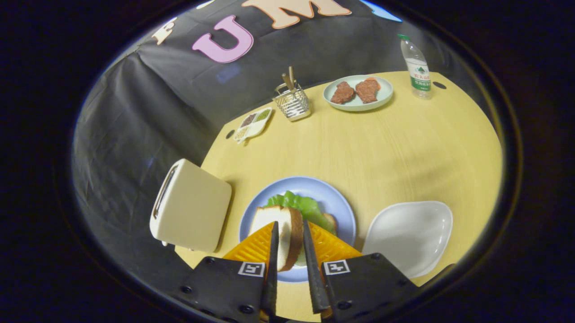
Input: Point to the lettuce, then give the depth in inches.
Output: (x=305, y=207), 8.2 in
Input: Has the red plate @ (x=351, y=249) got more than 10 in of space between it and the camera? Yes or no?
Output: I don't see any red plate in this image.
Input: Is the blue plate @ (x=341, y=211) or the spot at pixel (x=206, y=104) the nearer one?
Output: The blue plate @ (x=341, y=211).
